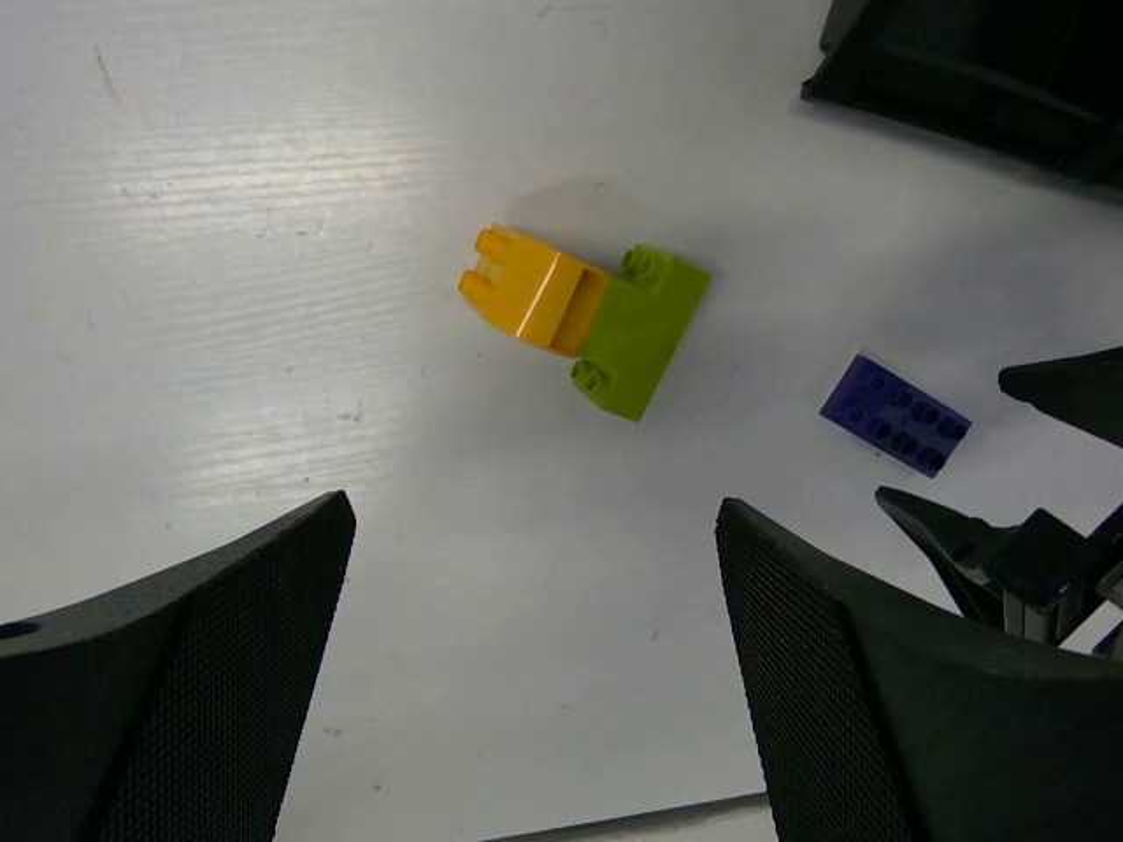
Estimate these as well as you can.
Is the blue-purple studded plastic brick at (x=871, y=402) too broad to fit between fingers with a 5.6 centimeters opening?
no
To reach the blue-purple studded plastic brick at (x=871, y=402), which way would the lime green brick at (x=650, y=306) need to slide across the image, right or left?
right
